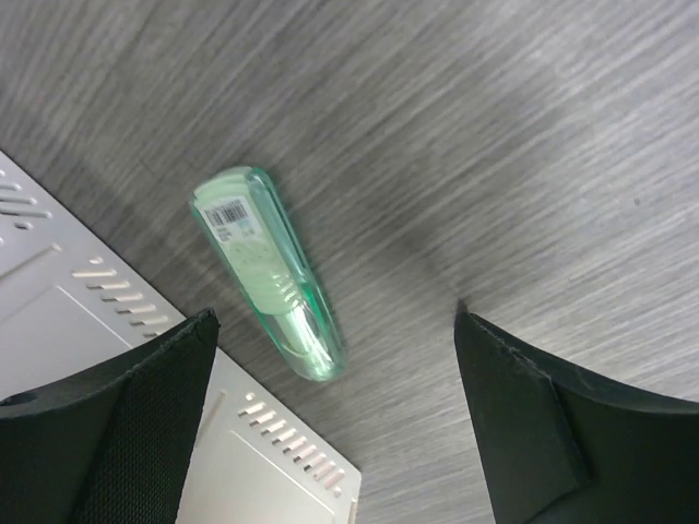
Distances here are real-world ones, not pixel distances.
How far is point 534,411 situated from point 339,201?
0.082m

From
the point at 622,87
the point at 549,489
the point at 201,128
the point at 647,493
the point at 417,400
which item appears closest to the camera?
the point at 647,493

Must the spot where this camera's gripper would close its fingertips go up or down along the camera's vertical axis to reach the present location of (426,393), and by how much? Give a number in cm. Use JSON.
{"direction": "down", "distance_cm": 3.4}

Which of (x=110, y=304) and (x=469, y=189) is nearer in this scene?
(x=469, y=189)

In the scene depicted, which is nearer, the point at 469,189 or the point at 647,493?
the point at 647,493

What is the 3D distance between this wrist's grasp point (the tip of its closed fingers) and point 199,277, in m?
0.058

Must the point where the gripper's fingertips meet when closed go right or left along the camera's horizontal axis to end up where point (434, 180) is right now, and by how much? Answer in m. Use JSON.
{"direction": "right", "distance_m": 0.029}

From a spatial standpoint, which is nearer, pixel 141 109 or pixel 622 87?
pixel 622 87

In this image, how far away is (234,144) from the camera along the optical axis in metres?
0.135

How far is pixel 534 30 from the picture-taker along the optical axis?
10.5 centimetres

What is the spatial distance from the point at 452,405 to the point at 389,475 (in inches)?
2.32

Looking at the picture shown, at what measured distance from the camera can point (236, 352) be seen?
0.182 m

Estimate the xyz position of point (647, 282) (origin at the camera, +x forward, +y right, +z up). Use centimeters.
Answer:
(13.3, 9.3, -0.6)

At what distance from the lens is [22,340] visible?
0.125 m

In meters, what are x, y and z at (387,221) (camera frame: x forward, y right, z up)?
(0.139, 0.012, 0.014)

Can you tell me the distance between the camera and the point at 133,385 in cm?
8.7

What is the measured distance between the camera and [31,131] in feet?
0.477

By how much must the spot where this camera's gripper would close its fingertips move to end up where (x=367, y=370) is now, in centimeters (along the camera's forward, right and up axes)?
(2.4, 1.0, -2.5)

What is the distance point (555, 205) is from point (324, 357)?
0.094 metres

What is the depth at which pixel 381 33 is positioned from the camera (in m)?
0.112

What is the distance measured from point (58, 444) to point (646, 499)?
3.43 inches

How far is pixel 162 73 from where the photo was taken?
127 millimetres

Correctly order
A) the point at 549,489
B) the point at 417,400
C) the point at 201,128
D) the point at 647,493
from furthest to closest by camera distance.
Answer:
the point at 417,400, the point at 201,128, the point at 549,489, the point at 647,493

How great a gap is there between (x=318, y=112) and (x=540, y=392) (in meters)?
0.093

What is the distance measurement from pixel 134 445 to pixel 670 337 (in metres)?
0.161

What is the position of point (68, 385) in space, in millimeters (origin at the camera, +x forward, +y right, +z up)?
(81, -54, -23)

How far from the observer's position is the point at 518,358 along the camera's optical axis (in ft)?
0.323
